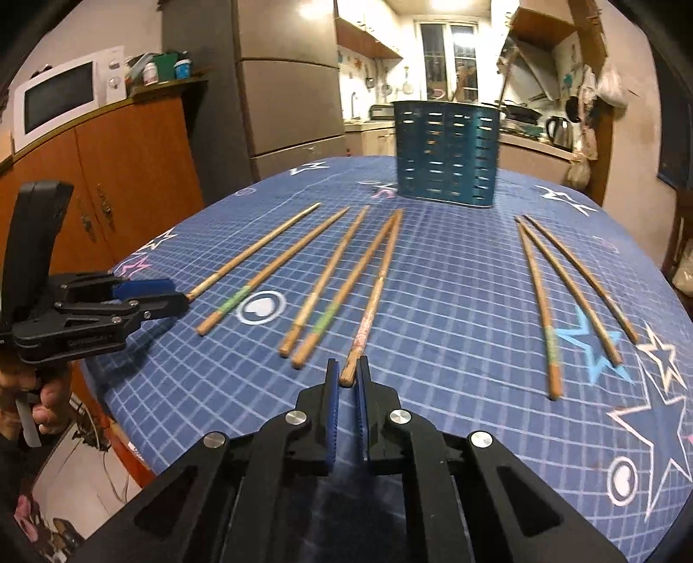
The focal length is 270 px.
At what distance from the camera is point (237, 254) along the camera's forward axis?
260 mm

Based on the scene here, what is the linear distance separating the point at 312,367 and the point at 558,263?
0.232m

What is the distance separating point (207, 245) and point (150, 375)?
0.637ft

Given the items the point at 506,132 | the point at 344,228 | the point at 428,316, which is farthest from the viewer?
the point at 506,132

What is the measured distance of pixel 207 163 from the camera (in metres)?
0.865

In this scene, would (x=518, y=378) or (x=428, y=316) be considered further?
(x=428, y=316)

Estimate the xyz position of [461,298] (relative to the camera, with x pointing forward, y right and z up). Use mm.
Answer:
(172, 80, -2)

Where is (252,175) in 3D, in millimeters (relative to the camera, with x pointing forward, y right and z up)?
(794, -312, 400)

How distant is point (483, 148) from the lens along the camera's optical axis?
0.875 feet

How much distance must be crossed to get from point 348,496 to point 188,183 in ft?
3.369

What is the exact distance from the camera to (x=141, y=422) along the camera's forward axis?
10.7 centimetres

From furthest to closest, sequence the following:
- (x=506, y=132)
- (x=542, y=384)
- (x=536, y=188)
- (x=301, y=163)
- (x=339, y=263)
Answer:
(x=506, y=132), (x=301, y=163), (x=536, y=188), (x=339, y=263), (x=542, y=384)

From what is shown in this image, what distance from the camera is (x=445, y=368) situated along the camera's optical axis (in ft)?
0.425

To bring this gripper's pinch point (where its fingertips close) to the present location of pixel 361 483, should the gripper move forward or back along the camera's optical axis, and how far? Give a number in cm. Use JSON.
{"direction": "back", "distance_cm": 4.1}

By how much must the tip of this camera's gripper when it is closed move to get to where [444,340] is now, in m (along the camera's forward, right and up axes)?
(0.015, 0.055, 0.011)

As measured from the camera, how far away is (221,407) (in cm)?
11.9

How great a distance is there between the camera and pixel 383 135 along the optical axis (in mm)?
1692

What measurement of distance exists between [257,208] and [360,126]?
1388 millimetres

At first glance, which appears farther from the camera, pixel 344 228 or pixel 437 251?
pixel 344 228

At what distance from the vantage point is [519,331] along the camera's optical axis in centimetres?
14.1

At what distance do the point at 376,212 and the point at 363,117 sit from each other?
2881 mm

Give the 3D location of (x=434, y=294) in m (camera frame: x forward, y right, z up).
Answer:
(0.179, 0.061, 0.001)

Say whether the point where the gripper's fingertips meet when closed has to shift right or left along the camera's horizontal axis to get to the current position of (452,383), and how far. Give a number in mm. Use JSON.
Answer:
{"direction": "right", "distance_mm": 52}

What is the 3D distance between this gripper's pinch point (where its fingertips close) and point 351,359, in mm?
10

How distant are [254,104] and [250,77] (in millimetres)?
101

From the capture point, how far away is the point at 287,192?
429 millimetres

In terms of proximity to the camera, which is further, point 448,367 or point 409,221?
point 409,221
